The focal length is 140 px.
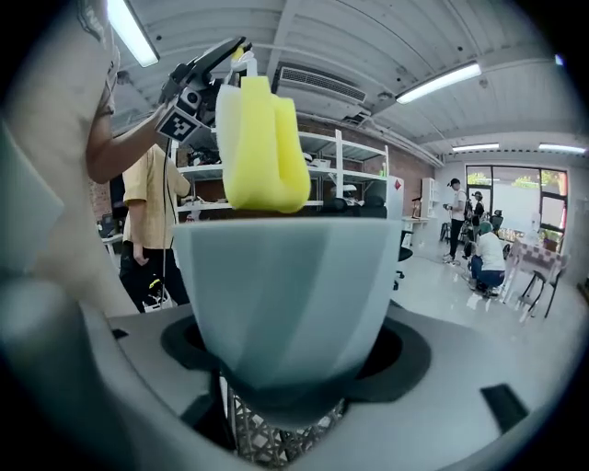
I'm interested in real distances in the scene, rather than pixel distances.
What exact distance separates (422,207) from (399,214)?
2.04m

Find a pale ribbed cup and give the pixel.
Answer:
[285,295]

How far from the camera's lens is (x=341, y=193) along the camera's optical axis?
171.3cm

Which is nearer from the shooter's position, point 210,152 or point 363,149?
point 210,152

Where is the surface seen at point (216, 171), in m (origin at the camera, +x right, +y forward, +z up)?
(-0.884, 1.394, 0.697)

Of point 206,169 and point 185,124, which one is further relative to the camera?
point 206,169

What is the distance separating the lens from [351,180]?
2.35 m

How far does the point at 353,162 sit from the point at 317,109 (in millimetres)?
1153

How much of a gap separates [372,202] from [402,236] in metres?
0.62

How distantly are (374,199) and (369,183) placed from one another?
0.76 metres

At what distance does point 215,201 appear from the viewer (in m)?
1.88

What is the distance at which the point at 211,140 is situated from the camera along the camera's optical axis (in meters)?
1.36

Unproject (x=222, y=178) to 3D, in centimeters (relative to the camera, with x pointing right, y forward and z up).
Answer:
(-106.0, 184.3, 79.1)

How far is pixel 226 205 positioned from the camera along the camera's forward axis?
137.8 centimetres

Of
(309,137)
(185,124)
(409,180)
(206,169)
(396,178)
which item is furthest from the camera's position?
(409,180)

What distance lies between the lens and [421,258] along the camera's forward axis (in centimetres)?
221.6

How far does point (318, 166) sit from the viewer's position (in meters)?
1.60

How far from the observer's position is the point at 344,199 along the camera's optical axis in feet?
5.95
